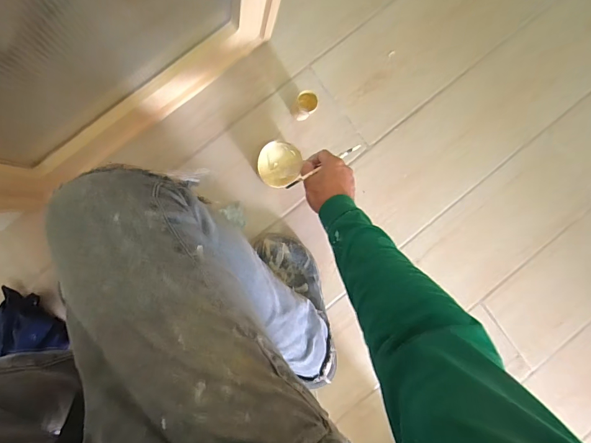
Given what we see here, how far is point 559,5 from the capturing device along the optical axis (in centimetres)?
78.8

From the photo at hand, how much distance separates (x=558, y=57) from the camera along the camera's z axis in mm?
791

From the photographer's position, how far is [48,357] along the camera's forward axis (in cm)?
44.4

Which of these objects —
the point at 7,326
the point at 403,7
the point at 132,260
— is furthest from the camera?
the point at 403,7

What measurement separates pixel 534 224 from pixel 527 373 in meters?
0.305

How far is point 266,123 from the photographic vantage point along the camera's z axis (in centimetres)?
68.8

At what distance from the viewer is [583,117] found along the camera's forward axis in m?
0.791

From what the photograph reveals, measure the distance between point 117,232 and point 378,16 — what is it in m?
0.650

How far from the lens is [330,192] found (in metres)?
0.546

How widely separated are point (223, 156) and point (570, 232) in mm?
731

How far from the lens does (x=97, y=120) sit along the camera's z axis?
0.534 meters

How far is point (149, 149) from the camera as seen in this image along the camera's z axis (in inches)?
24.94

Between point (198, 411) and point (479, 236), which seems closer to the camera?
point (198, 411)

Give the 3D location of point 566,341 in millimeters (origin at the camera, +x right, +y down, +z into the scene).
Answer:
(561, 251, 814)

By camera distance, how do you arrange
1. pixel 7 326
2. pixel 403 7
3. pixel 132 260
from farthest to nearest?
pixel 403 7, pixel 7 326, pixel 132 260

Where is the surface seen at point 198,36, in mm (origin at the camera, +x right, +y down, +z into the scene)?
(-154, -294, 559)

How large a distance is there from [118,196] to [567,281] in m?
0.880

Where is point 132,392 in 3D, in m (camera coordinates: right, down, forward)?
(-0.154, 0.161, 0.326)

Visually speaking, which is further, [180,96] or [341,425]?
[341,425]

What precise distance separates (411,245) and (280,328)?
15.15 inches

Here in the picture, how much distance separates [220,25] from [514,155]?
0.626 metres

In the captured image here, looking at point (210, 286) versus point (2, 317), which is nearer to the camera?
point (210, 286)

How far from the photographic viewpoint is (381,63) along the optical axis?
0.721m
